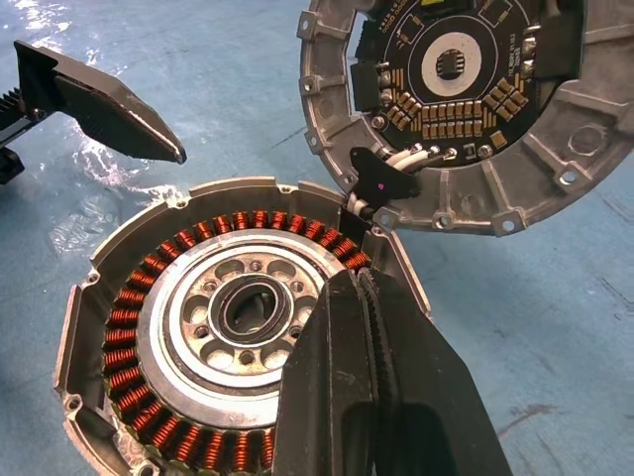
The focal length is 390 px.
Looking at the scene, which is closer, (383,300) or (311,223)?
(383,300)

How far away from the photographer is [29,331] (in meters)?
0.135

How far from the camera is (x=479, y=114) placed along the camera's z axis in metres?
0.105

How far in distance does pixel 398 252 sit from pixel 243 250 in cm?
4.8

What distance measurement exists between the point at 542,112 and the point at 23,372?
17.2 cm

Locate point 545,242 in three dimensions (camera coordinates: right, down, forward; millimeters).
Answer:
(103, 2, 169)

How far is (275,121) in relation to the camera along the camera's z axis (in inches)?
8.48

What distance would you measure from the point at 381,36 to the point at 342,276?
7.4 cm

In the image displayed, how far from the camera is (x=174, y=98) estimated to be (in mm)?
228

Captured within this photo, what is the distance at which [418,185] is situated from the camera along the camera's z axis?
11.6 cm

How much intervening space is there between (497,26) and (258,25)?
235mm

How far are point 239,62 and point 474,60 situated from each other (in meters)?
0.189

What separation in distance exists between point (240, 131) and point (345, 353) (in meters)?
0.169

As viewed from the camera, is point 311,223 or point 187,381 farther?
point 311,223

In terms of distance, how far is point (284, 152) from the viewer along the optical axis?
0.199 meters

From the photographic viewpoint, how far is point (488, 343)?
0.453 ft

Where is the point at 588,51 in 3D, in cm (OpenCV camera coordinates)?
(6.2, -4.1, 8.5)

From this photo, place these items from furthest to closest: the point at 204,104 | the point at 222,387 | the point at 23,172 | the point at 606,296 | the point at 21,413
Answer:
the point at 204,104
the point at 23,172
the point at 606,296
the point at 21,413
the point at 222,387

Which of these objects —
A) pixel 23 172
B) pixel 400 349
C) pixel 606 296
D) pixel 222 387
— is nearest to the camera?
pixel 400 349

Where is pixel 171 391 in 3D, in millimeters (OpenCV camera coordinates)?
(-35, 38, 97)

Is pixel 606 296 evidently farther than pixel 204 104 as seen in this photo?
No

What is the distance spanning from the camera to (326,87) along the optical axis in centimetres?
12.3

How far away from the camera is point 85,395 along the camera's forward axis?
100 mm
